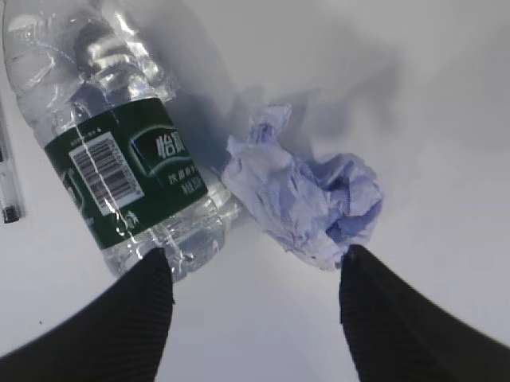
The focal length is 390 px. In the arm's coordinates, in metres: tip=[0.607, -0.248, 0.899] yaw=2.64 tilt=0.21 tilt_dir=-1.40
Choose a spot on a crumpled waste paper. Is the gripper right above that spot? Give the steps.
Crumpled waste paper: at (307, 199)
Going straight down, the gripper lands at: (263, 211)
Offset right in the image ~ 0.017 m
Offset up in the image ~ 0.005 m
Image right, in the arm's axes = (cos(yaw), sin(yaw)) = (cos(2.64), sin(2.64)) = (-0.877, 0.481)
Image up, in the arm's axes = (-sin(yaw), cos(yaw)) = (-0.481, -0.877)
Move = offset right * image right + offset up * image up = 0.017 * (-0.877, 0.481) + 0.005 * (-0.481, -0.877) = (-0.017, 0.004) m
New position = tip + move = (0.607, -0.248) + (-0.017, 0.004) = (0.590, -0.244) m
Length of the move = sqrt((-0.017)**2 + 0.004**2) = 0.017 m
Lined up (within 0.02 m)? 0.017 < 0.02, so yes
